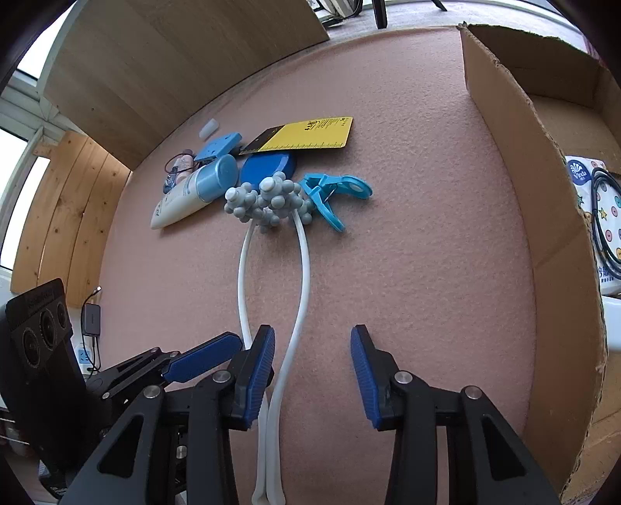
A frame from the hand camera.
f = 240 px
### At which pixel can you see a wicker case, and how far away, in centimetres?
The camera can't see the wicker case from here.

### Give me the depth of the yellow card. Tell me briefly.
Roughly 16.4 centimeters from the viewpoint.

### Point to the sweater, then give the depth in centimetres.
I can't spot any sweater.

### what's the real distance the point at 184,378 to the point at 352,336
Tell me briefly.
Estimated: 11.0 centimeters.

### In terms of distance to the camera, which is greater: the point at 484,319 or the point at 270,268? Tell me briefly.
That's the point at 270,268.

